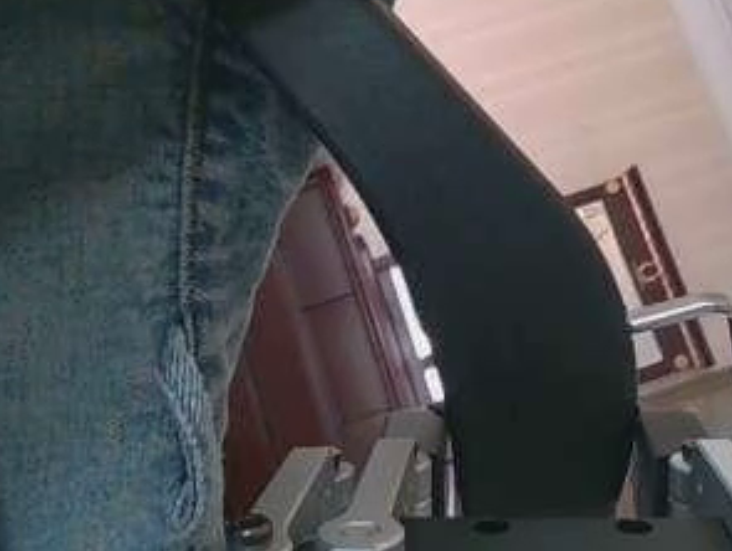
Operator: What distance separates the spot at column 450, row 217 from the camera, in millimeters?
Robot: 182
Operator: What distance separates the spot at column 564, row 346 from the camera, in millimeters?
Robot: 182
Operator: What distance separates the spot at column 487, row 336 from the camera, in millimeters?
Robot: 182
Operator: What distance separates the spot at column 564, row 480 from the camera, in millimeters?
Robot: 182
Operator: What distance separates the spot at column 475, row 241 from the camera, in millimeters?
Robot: 181
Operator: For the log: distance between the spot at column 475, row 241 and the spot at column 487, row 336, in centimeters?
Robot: 1.8
